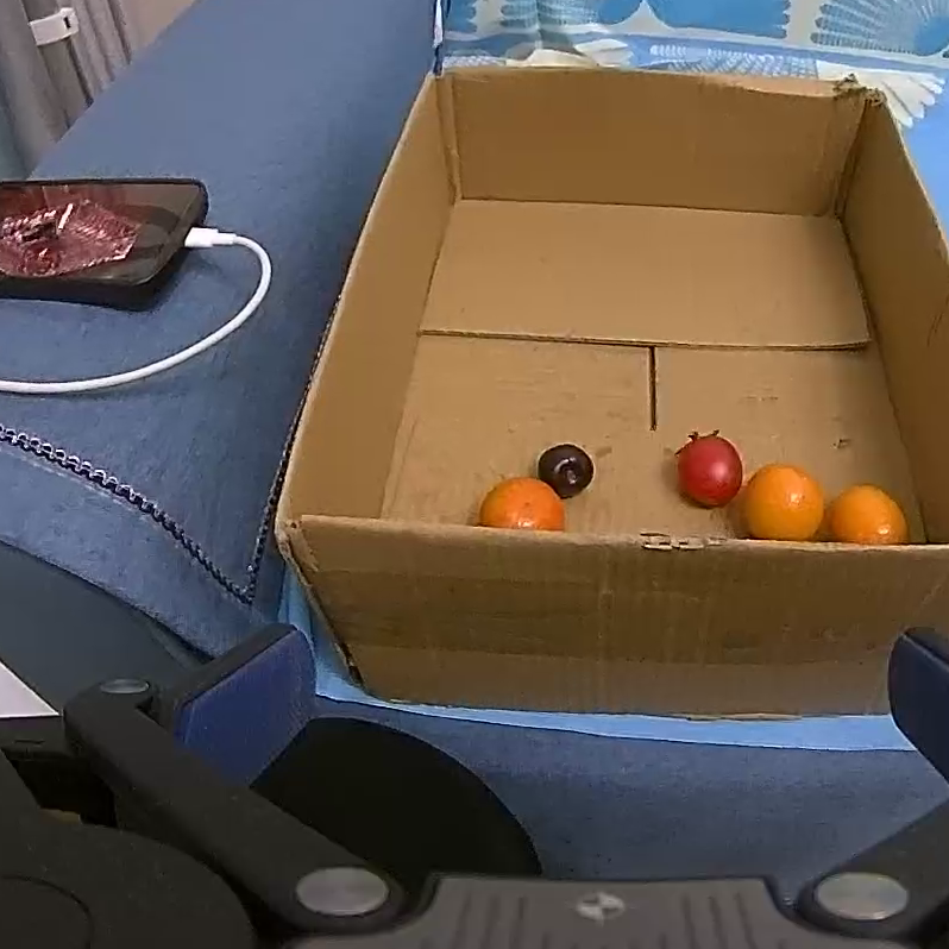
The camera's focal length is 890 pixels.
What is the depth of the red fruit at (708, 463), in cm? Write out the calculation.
Actual span ≈ 3.6 cm
Edges: (707, 435), (712, 509)
Span in the image = sqrt((712 - 707)^2 + (509 - 435)^2) = 74 px
Distance = focal length * actual span / span in the image = 890 * 3.6 / 74 = 43.3 cm
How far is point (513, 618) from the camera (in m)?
0.331
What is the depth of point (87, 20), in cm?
84.4
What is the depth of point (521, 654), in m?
0.351
